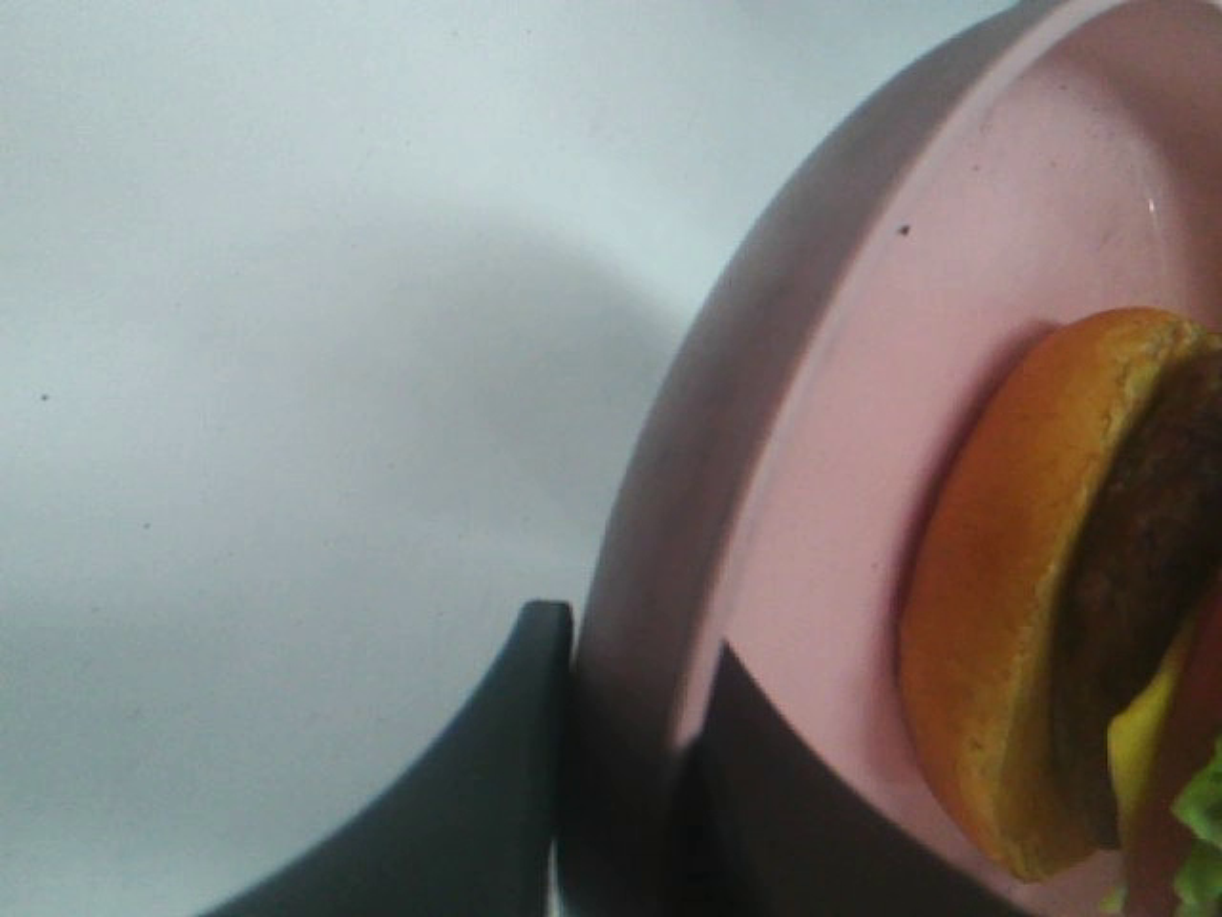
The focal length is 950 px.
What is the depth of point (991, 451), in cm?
15.2
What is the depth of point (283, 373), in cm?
24.0
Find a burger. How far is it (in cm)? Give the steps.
Location: (1011, 612)
Edge pixels: (1059, 327), (1059, 872)
Span in pixels = 872 − 327 = 545 px
Physical span ≈ 8.5 cm
Distance from the camera = focal length × physical span ÷ span in pixels = 950 × 8.5 ÷ 545 = 14.8 cm
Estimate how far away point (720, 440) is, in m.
0.09
